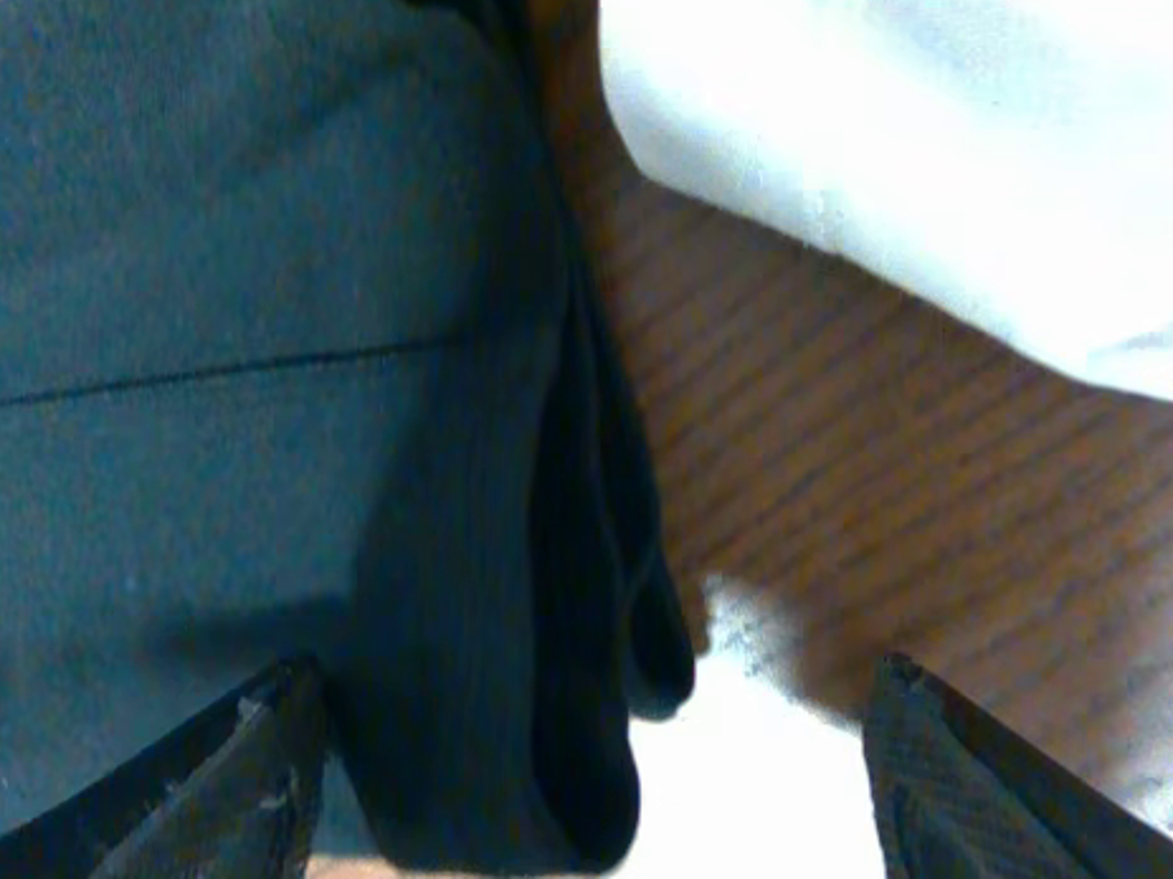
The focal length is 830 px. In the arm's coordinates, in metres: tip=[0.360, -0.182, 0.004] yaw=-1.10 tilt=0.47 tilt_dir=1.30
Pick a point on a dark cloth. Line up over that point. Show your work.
Dark cloth: pixel (214, 426)
Going straight down, the gripper lands at: (621, 683)
Gap right in the image ≈ -0.064 m
Gap up in the image ≈ 0.030 m
Image right, in the arm's axes = (cos(yaw), sin(yaw)) = (cos(-1.10), sin(-1.10)) = (0.454, -0.891)
Image up, in the arm's axes = (-sin(yaw), cos(yaw)) = (0.891, 0.454)
Move = gap right × image right + gap up × image up = -0.064 × (0.454, -0.891) + 0.030 × (0.891, 0.454) = (-0.002, 0.071) m
Goal = tip + move = (0.360, -0.182) + (-0.002, 0.071) = (0.358, -0.111) m
Length of the move = √((-0.002)² + 0.071²) = 0.071 m
Lined up before the move (within 0.02 m)? 0.071 ≥ 0.02, so no
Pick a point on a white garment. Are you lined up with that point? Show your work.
White garment: pixel (1093, 145)
Going straight down, the gripper lands at: (621, 683)
Gap right in the image ≈ 0.047 m
Gap up in the image ≈ 0.062 m
Image right, in the arm's axes = (cos(yaw), sin(yaw)) = (cos(-1.10), sin(-1.10)) = (0.454, -0.891)
Image up, in the arm's axes = (-sin(yaw), cos(yaw)) = (0.891, 0.454)
Move = gap right × image right + gap up × image up = 0.047 × (0.454, -0.891) + 0.062 × (0.891, 0.454) = (0.077, -0.014) m
Goal = tip + move = (0.360, -0.182) + (0.077, -0.014) = (0.437, -0.196) m
Length of the move = √(0.077² + (-0.014)²) = 0.078 m
Lined up (within 0.02 m)? 0.078 ≥ 0.02, so no
